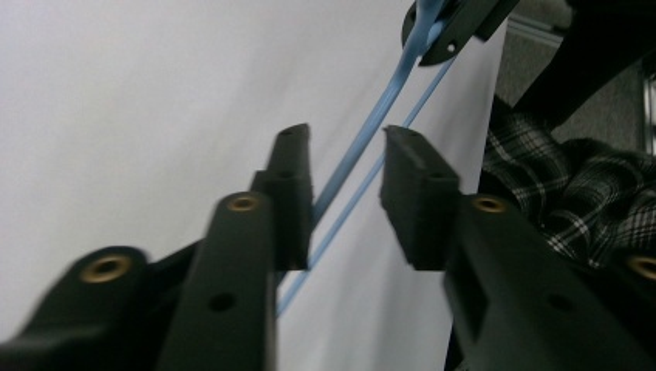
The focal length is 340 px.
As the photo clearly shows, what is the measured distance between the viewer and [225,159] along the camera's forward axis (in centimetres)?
24.9

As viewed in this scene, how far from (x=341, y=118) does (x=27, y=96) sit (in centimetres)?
23.7

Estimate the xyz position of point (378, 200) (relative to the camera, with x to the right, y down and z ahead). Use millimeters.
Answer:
(38, 11, 252)

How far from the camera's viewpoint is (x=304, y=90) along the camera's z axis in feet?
0.91

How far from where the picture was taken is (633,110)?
119.6cm

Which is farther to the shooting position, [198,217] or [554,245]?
[554,245]

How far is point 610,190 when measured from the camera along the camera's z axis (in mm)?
278

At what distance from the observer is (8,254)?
0.21 m

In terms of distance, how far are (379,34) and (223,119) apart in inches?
6.37

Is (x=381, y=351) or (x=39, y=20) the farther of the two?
(x=39, y=20)

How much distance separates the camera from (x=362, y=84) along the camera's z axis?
0.29 m

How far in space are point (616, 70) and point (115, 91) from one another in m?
0.49

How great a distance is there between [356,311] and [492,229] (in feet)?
0.56

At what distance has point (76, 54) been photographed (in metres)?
0.26

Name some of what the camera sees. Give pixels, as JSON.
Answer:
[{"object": "blue wire", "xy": [364, 147]}]

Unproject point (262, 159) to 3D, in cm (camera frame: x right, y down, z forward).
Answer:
(-5.0, -1.9, 25.3)

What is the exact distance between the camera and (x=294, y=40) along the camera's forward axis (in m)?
0.29

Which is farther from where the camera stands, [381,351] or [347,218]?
[347,218]
